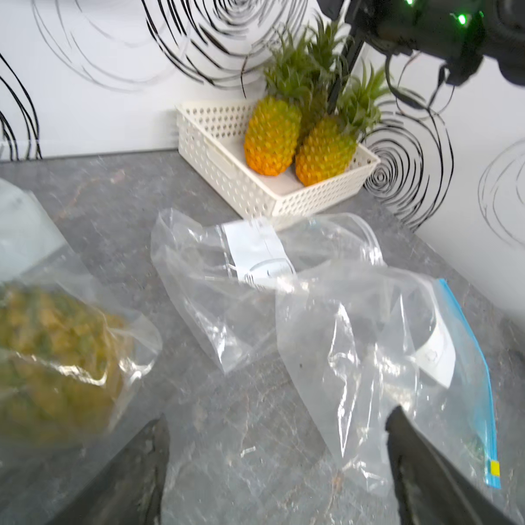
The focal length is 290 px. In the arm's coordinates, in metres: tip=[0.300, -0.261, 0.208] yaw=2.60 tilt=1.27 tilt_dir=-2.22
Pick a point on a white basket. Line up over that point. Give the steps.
White basket: pixel (209, 155)
Spot straight below the gripper: (191, 517)
Error right in the image ≈ -0.063 m, after correcting for the viewing angle (in raw pixels, the point is right of the landing spot)
Error up in the image ≈ 0.413 m
Image right, in the arm's axes = (cos(yaw), sin(yaw)) = (cos(2.60), sin(2.60)) = (-0.857, 0.516)
Image up, in the arm's axes = (-sin(yaw), cos(yaw)) = (-0.516, -0.857)
Move = error right × image right + error up × image up = -0.063 × (-0.857, 0.516) + 0.413 × (-0.516, -0.857) = (-0.159, -0.386) m
Goal = tip + move = (0.300, -0.261) + (-0.159, -0.386) = (0.141, -0.647) m
Distance to move = √((-0.159)² + (-0.386)²) = 0.417 m
Lined up before the move (within 0.02 m)? 0.417 ≥ 0.02, so no
